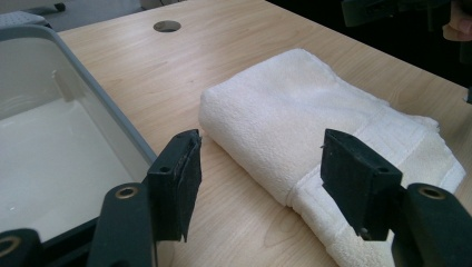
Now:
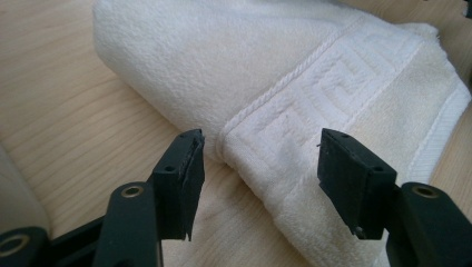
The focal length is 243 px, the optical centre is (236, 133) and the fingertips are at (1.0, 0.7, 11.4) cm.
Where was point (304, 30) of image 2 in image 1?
[344, 120]
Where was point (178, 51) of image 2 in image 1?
[265, 131]
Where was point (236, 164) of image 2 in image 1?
[302, 208]
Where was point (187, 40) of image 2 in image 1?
[271, 125]
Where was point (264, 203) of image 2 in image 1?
[319, 236]
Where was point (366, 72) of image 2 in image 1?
[387, 152]
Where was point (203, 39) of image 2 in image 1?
[281, 125]
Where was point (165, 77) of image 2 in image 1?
[256, 147]
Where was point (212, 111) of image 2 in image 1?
[288, 173]
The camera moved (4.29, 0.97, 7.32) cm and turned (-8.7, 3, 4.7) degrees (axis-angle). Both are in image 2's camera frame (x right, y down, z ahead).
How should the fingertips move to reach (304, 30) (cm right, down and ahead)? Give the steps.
In image 1: (344, 120)
Lens distortion: small
Without the rotation = (344, 120) rotated by (8.7, -3, -4.7) degrees = (328, 75)
Shift in y = 75 - 30 = 45 px
Pixels from centre = 75 - 133 = -58 px
Depth = (focal length * move down - pixels from centre * move ahead) / shift = (243 * 0.97 - (-58) * 7.32) / 45 = (235.71 - (-424.56)) / 45 = 660.27 / 45 = 14.7 cm
Right of the camera = (x - centre x) * depth / focal length = (304 - 236) * 14.7 / 243 = 4.1 cm
Down from the camera = (y - centre y) * depth / focal length = (30 - 133) * 14.7 / 243 = -6.2 cm
From the fingertips = (right, down, depth) - fingertips = (4.1, -6.2, 14.7) - (1.0, 0.7, 11.4) = (3.1, -6.9, 3.3) cm
Between the fingers? no
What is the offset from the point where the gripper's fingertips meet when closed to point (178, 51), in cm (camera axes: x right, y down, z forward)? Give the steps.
In image 1: (265, 131)
Lens distortion: small
Without the rotation = (265, 131) rotated by (8.7, -3, -4.7) degrees = (251, 92)
Shift in x = 251 - 178 = 73 px
Pixels from centre = 251 - 236 = 15 px
Depth = (focal length * move right - pixels from centre * move ahead) / shift = (243 * 4.29 - 15 * 7.32) / 73 = (1042.47 - 109.8) / 73 = 932.67 / 73 = 12.8 cm
Right of the camera = (x - centre x) * depth / focal length = (178 - 236) * 12.8 / 243 = -3.1 cm
Down from the camera = (y - centre y) * depth / focal length = (51 - 133) * 12.8 / 243 = -4.3 cm
From the fingertips = (right, down, depth) - fingertips = (-3.1, -4.3, 12.8) - (1.0, 0.7, 11.4) = (-4.1, -5.0, 1.4) cm
Between the fingers? no
